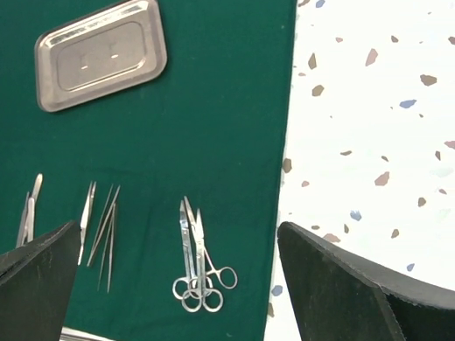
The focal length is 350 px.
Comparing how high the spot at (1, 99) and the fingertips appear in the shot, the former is higher.
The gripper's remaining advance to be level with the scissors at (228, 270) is 13 cm.
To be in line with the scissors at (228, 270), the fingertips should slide 6 cm to the right.
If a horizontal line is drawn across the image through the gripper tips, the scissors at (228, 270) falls below it.
